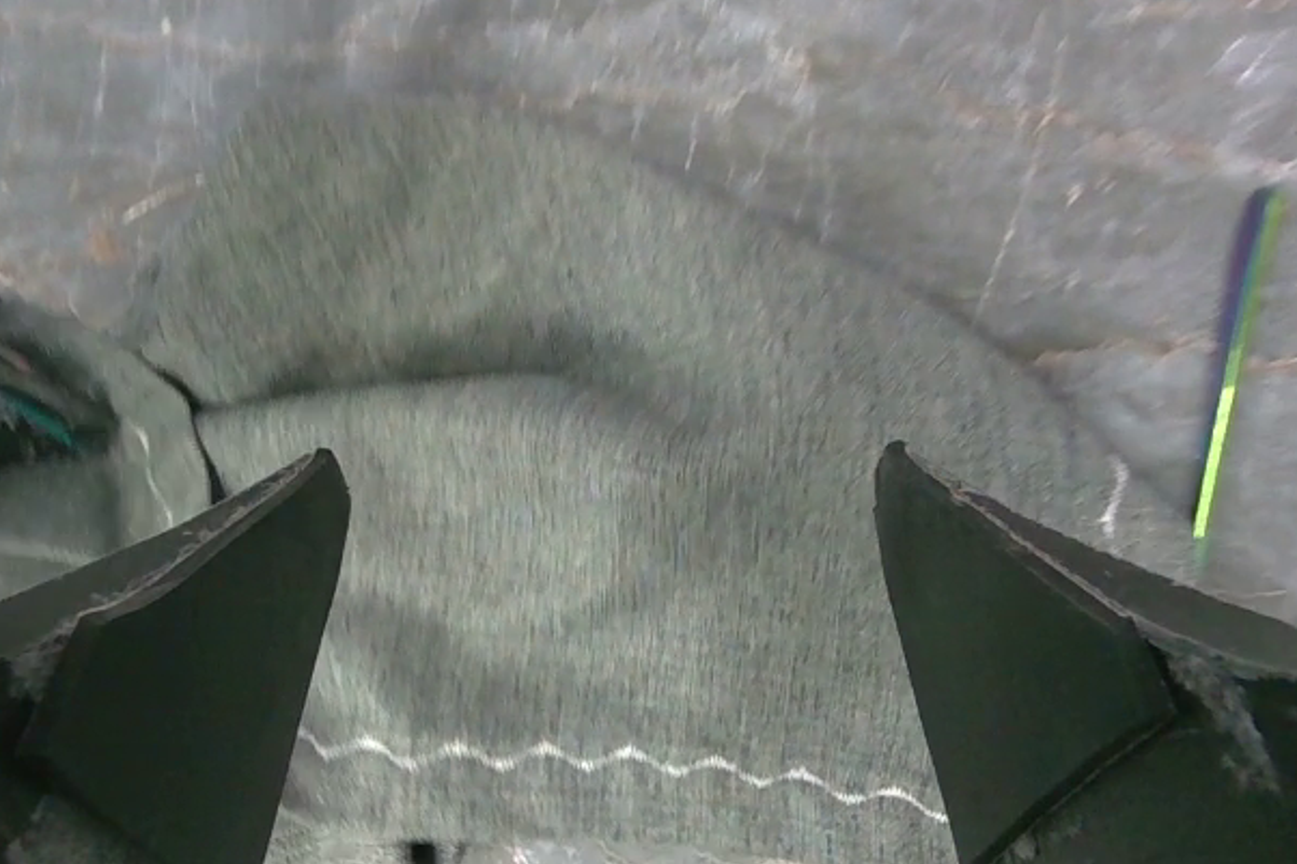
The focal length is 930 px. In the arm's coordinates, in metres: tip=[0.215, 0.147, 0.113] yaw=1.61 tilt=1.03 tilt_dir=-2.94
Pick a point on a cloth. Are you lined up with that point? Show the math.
Cloth: at (606, 384)
Spot straight below the gripper: (712, 476)
Error right in the picture ≈ -0.029 m
Error up in the picture ≈ 0.025 m
Picture right, in the arm's axes = (cos(yaw), sin(yaw)) = (cos(1.61), sin(1.61)) = (-0.039, 0.999)
Picture up, in the arm's axes = (-sin(yaw), cos(yaw)) = (-0.999, -0.039)
Move = error right * picture right + error up * picture up = -0.029 * (-0.039, 0.999) + 0.025 * (-0.999, -0.039) = (-0.024, -0.030) m
New position = tip + move = (0.215, 0.147) + (-0.024, -0.030) = (0.191, 0.117) m
Length of the move = sqrt((-0.024)^2 + (-0.030)^2) = 0.038 m
Lined up (within 0.02 m)? 0.038 >= 0.02, so no
